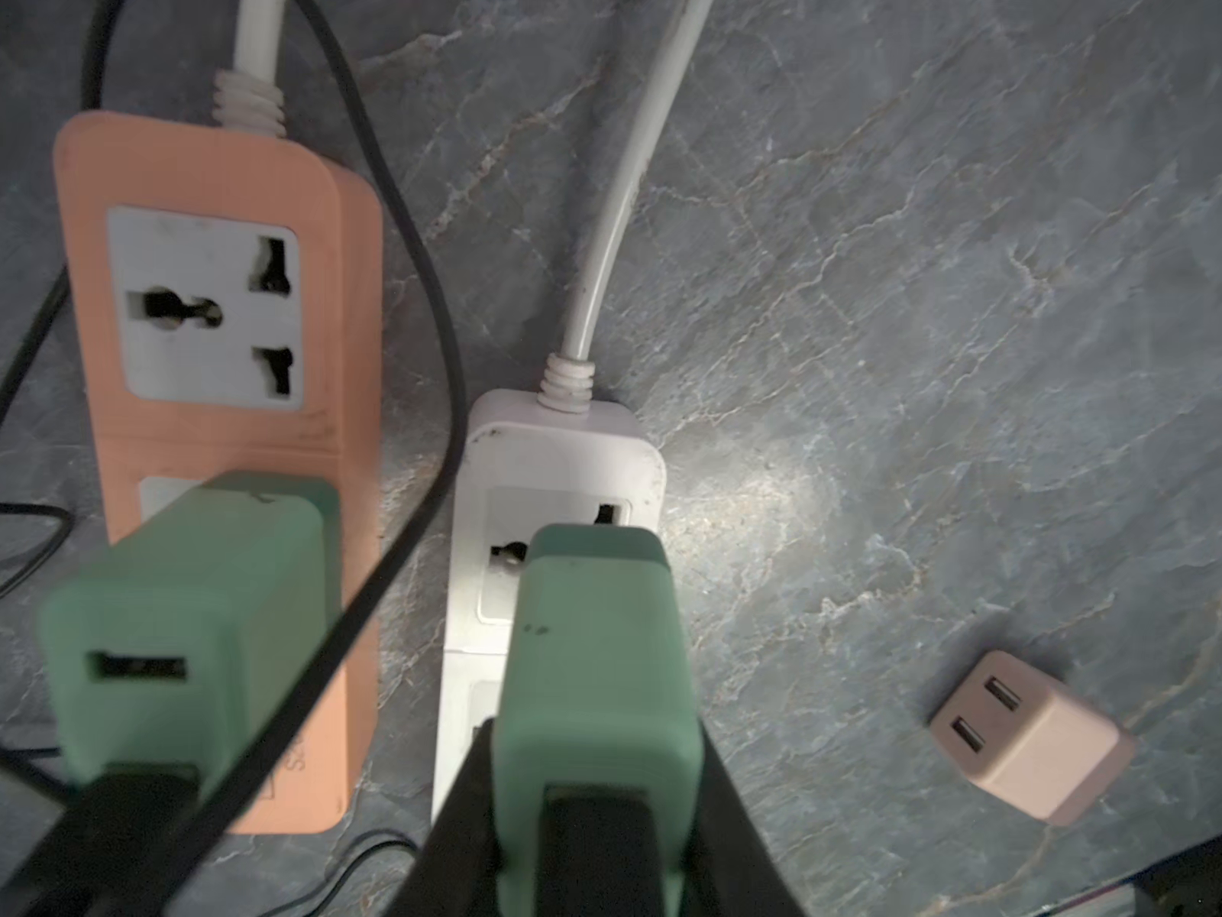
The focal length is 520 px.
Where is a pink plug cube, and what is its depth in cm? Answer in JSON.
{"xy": [1034, 738], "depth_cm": 16.6}
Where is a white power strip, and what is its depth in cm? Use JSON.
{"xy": [551, 470], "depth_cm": 11.7}
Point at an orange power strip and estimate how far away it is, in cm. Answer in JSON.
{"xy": [217, 239], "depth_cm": 9.6}
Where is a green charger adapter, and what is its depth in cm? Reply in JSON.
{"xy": [596, 634], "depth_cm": 7.2}
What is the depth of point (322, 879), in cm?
18.3
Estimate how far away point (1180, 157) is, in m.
0.142
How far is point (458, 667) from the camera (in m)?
0.128
